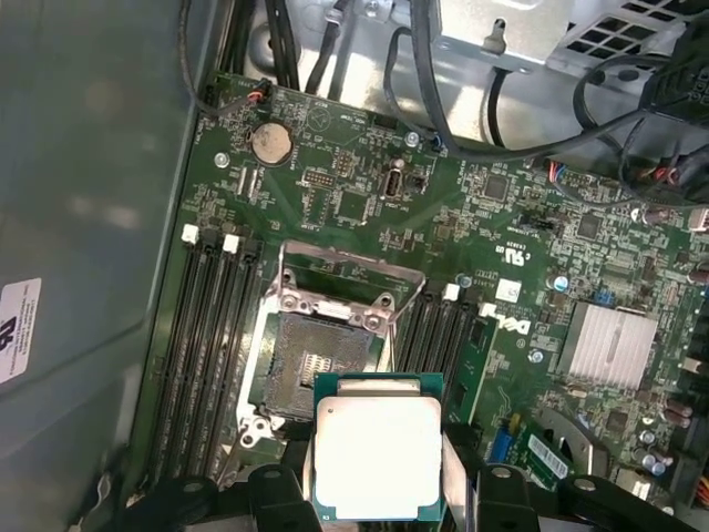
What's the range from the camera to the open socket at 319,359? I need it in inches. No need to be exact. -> 10 in or so.
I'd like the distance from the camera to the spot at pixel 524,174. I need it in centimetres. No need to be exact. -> Roughly 24 cm.
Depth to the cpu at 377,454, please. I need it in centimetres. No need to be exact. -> 14 cm, roughly.
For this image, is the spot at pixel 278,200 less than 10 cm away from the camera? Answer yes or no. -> No
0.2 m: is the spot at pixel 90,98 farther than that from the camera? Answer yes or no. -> No
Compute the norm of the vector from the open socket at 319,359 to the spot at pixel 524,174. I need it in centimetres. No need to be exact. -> Looks like 15 cm.
